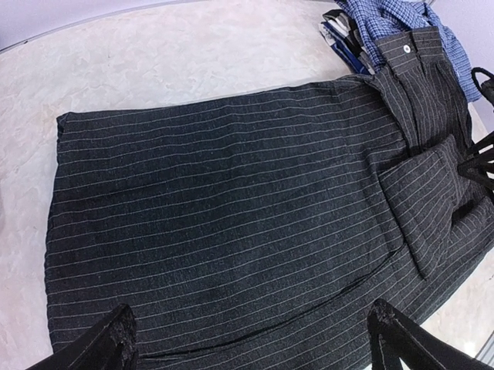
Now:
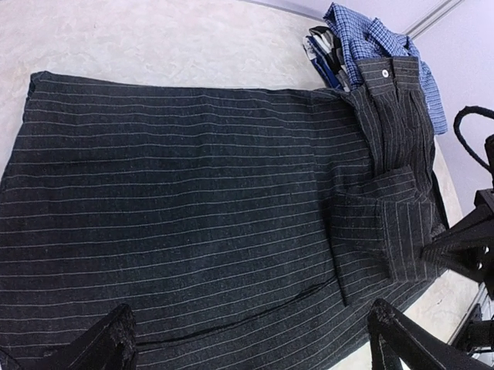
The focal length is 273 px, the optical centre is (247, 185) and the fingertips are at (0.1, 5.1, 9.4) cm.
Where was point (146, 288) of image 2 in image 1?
[195, 300]
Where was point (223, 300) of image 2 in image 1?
[270, 302]
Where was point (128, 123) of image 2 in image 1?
[157, 147]
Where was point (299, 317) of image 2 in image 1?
[346, 311]
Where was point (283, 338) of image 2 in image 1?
[331, 333]
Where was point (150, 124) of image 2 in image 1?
[178, 144]
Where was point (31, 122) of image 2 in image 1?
[65, 164]
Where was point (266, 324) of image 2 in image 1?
[313, 321]
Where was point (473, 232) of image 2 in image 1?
out of view
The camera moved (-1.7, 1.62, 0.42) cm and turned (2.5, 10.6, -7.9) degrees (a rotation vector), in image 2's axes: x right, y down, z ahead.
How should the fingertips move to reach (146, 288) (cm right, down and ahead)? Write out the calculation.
Same point in image 1: (195, 300)
Lens distortion: too large to triangulate
Depth by eye ≈ 19.9 cm
Right of the camera ≈ -8.2 cm
Down from the camera ≈ 8.3 cm
Offset = (right, down, depth) − fingertips = (-8.2, 8.3, 19.9) − (0.1, 5.1, 9.4) = (-8.3, 3.2, 10.5) cm
Would the fingertips close on that exact spot? no
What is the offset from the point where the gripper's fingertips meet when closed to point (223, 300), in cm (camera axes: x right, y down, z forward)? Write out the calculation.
Same point in image 1: (270, 302)
Lens distortion: too large to triangulate
Depth by eye ≈ 22.6 cm
Right of the camera ≈ -2.1 cm
Down from the camera ≈ 10.1 cm
Offset = (right, down, depth) − fingertips = (-2.1, 10.1, 22.6) − (0.1, 5.1, 9.4) = (-2.2, 5.0, 13.2) cm
Would the fingertips close on that exact spot? no
